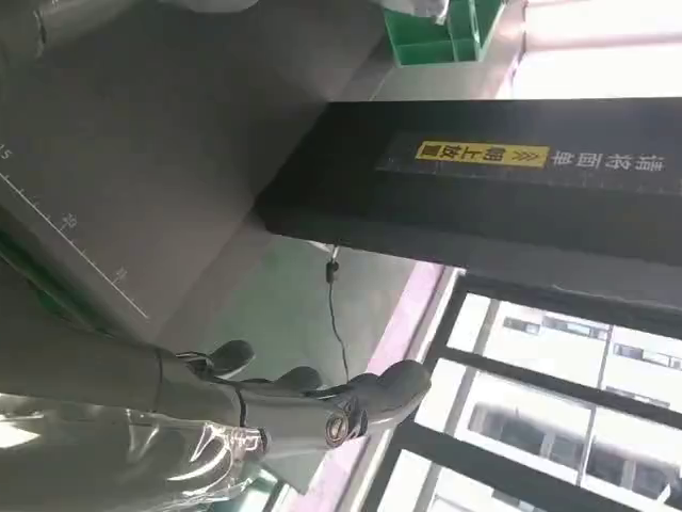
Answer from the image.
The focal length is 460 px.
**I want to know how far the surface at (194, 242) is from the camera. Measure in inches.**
The depth is 12.6 in.

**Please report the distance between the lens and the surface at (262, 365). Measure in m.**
It's about 0.438 m away.

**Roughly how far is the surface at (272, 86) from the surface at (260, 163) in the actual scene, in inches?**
Around 2.3 in.

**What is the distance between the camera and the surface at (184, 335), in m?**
I'd say 0.335 m.

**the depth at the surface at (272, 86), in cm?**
35.2 cm, roughly.

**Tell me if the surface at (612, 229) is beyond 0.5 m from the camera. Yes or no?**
no

